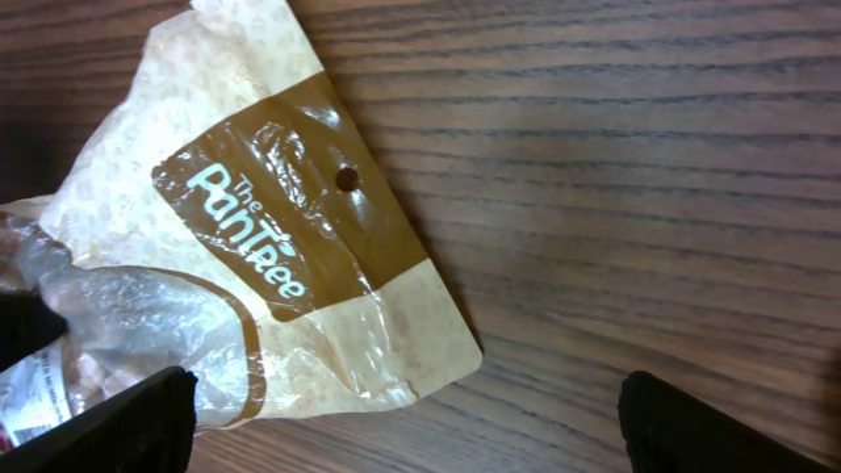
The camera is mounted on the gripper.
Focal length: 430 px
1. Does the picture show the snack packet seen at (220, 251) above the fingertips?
yes
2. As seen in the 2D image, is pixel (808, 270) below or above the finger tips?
above
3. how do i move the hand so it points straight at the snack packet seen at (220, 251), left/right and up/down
0.066 m to the left / 0.007 m up
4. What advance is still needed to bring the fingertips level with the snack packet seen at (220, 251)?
0.055 m
